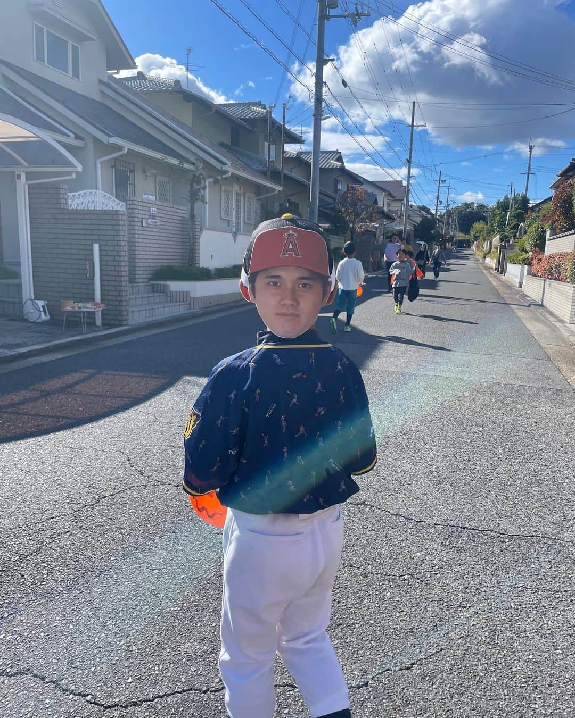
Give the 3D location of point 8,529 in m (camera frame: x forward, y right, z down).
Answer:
(3.16, -1.59, 0.98)

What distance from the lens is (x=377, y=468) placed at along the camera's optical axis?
4270mm

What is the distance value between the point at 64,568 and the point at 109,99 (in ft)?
53.8

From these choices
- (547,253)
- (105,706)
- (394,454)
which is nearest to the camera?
(105,706)

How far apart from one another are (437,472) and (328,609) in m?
2.62

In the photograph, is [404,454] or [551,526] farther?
[404,454]

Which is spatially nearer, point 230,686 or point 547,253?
point 230,686

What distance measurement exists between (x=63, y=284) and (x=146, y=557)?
806 centimetres

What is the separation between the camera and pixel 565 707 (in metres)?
2.01

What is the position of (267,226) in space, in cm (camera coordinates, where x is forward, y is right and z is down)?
(168, -6, -40)

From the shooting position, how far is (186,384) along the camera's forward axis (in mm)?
6352

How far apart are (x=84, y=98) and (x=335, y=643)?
16302mm

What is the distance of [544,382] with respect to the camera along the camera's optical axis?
282 inches

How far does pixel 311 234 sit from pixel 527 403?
17.5 ft

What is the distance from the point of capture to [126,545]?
3016mm

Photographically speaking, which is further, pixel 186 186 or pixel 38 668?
pixel 186 186

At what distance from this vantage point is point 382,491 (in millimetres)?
3836

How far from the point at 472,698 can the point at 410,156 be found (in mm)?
47505

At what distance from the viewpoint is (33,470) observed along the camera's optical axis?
13.1 ft

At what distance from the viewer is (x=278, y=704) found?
6.56ft

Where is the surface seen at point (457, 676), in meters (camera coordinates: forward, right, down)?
(2.14, 0.66, 1.23)

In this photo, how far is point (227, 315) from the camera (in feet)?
42.3

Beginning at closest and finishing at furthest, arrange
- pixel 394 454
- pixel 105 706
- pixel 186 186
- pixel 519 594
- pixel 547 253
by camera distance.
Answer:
pixel 105 706, pixel 519 594, pixel 394 454, pixel 186 186, pixel 547 253
